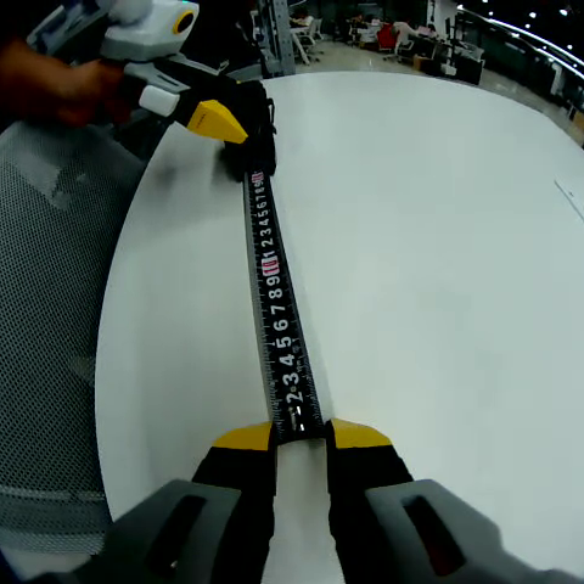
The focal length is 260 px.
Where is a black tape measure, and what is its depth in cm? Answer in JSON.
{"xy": [290, 386], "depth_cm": 12.4}
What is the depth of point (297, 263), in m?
0.175
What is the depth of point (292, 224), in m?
0.192
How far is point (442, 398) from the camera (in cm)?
12.7
